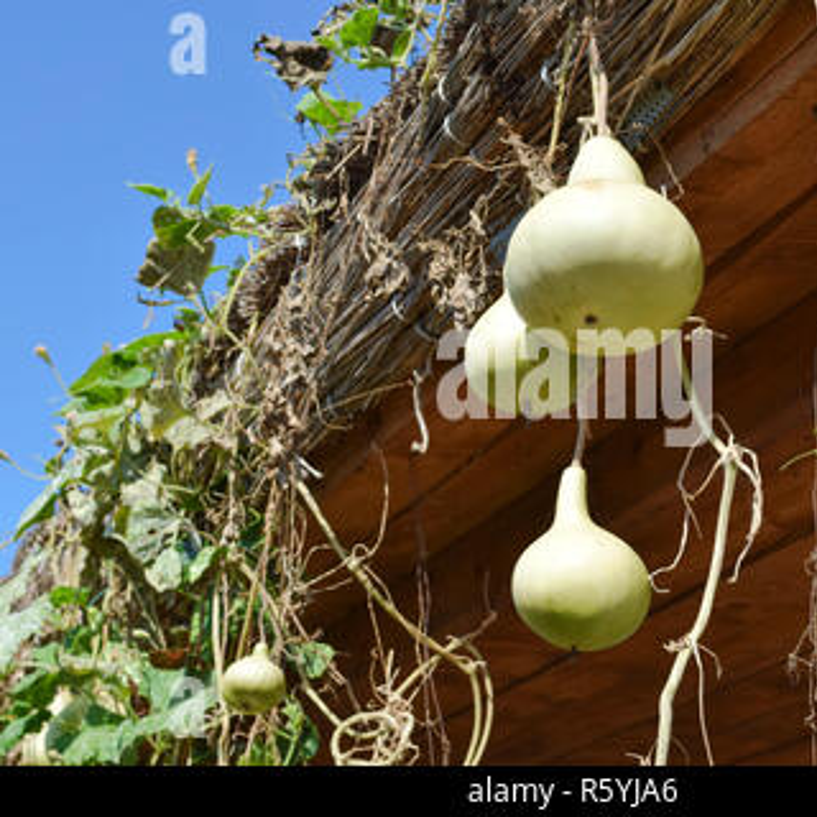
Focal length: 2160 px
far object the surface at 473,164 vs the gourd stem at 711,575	The surface at 473,164.
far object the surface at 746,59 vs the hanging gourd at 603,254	The surface at 746,59.
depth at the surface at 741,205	272.8 centimetres.
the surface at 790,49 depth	251.2 centimetres.
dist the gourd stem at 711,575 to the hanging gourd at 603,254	33.3 centimetres.
